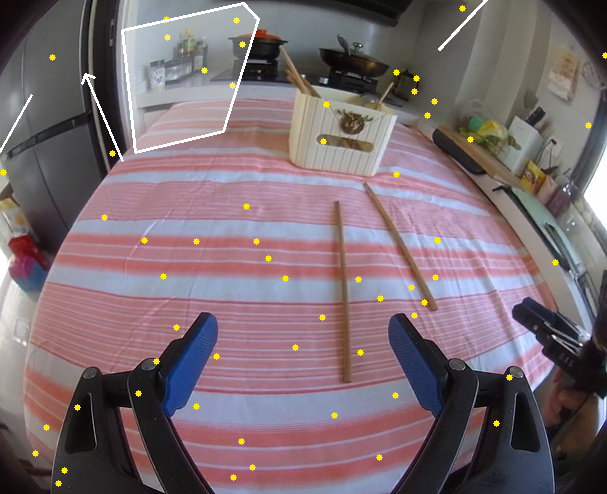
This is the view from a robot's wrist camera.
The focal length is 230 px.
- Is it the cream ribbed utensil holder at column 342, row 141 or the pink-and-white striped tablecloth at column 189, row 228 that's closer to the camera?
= pink-and-white striped tablecloth
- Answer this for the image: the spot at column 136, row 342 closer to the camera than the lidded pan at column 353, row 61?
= Yes.
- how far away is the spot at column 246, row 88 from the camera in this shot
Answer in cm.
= 59.4
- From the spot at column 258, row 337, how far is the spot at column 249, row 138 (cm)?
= 38.6
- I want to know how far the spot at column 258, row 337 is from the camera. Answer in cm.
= 18.8
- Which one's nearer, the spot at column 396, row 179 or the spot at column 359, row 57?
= spot at column 396, row 179
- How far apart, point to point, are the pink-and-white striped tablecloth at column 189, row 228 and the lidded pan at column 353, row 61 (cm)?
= 91.7
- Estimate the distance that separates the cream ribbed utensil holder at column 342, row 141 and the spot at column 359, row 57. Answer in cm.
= 69.3
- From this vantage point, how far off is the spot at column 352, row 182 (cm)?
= 37.0
